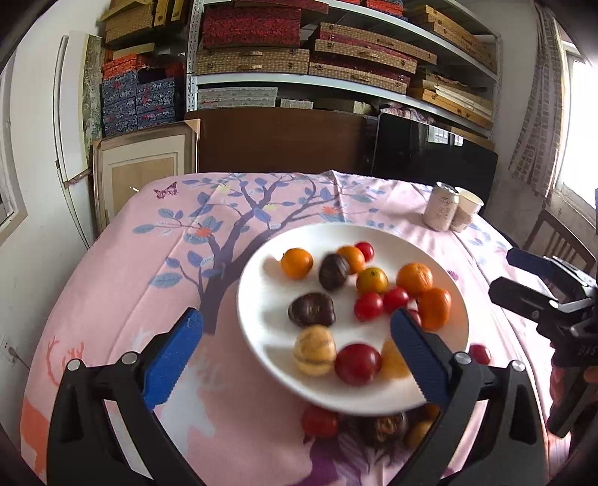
<question>How far away from the viewer does the point at (480, 268) sit?</question>
<answer>Approx. 31.9 cm</answer>
<question>Let me know the depth of the point at (354, 271).</question>
<answer>Approx. 26.0 cm</answer>
<question>Find the distance between the point at (345, 148) and the camera.</question>
<answer>Approx. 105.5 cm</answer>
